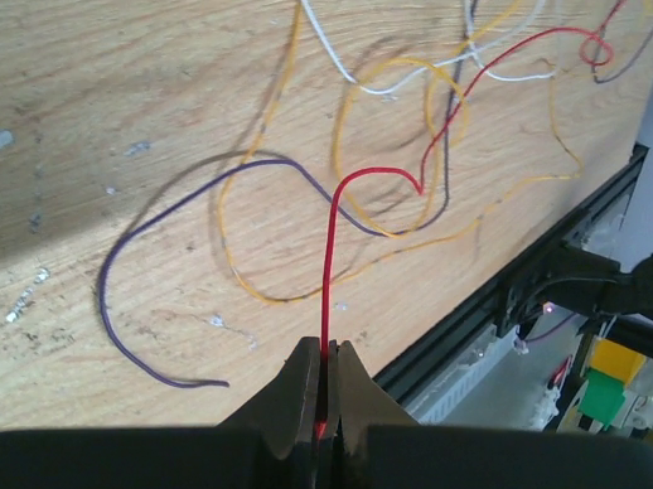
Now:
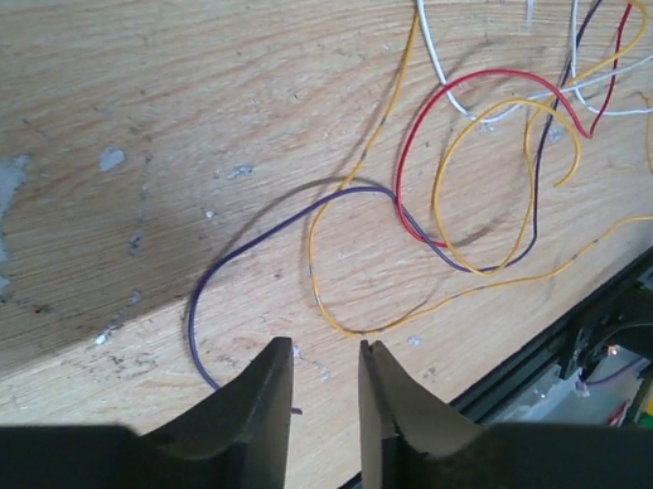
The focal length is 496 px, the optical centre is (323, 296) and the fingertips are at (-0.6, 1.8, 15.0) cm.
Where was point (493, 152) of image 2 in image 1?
[400, 120]
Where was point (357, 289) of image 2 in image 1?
[275, 258]
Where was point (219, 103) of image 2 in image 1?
[107, 82]
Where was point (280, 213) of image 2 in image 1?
[184, 187]
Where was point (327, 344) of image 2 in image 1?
[250, 313]
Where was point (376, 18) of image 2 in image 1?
out of view
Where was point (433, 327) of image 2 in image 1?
[359, 292]
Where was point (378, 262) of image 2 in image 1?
[293, 231]
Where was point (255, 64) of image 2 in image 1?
[139, 43]
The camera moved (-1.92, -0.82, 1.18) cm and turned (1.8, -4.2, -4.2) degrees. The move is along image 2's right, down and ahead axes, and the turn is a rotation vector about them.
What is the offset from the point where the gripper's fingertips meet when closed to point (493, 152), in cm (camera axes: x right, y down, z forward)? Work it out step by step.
Same point in image 1: (400, 120)
Lens distortion: small
Without the rotation = (400, 120) rotated by (-1.8, 4.2, 4.2) degrees = (449, 142)
Parallax in x = 449 - 493 = -44 px
Pixels from centre = 449 - 323 = 126 px
Depth = (focal length * move right - pixels from centre * move ahead) / parallax = (496 * (-1.92) - 126 * 1.18) / (-44) = (-952.32 - 148.68) / (-44) = -1101 / (-44) = 25.0 cm
Right of the camera = (x - centre x) * depth / focal length = (493 - 323) * 25.0 / 496 = 8.6 cm
Down from the camera = (y - centre y) * depth / focal length = (152 - 296) * 25.0 / 496 = -7.3 cm
From the fingertips = (right, down, depth) - fingertips = (8.6, -7.3, 25.0) - (-0.6, 1.8, 15.0) = (9.2, -9.1, 10.0) cm
Between the fingers? no
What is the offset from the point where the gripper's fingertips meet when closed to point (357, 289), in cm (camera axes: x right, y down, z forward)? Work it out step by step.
Same point in image 1: (275, 258)
Lens distortion: small
Without the rotation = (275, 258) rotated by (-1.8, 4.2, 4.2) degrees = (314, 272)
Parallax in x = 314 - 357 = -43 px
Pixels from centre = 314 - 323 = -9 px
Depth = (focal length * move right - pixels from centre * move ahead) / parallax = (496 * (-1.92) - (-9) * 1.18) / (-43) = (-952.32 - (-10.62)) / (-43) = -941.7 / (-43) = 21.9 cm
Right of the camera = (x - centre x) * depth / focal length = (357 - 323) * 21.9 / 496 = 1.5 cm
Down from the camera = (y - centre y) * depth / focal length = (289 - 296) * 21.9 / 496 = -0.3 cm
From the fingertips = (right, down, depth) - fingertips = (1.5, -0.3, 21.9) - (-0.6, 1.8, 15.0) = (2.1, -2.1, 6.9) cm
Between the fingers? no
